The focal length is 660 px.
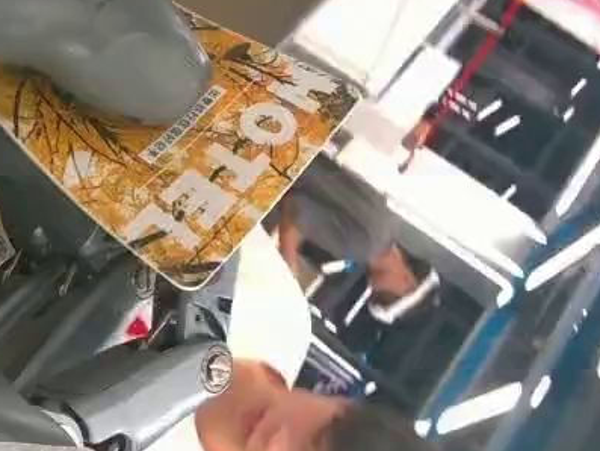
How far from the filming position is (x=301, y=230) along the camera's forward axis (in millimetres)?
2105

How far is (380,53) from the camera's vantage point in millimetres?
700

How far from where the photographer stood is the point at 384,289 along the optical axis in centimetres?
220.2

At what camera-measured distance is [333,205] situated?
206.8 centimetres

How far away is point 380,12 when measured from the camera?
26.15 inches

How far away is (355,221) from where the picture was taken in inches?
81.86
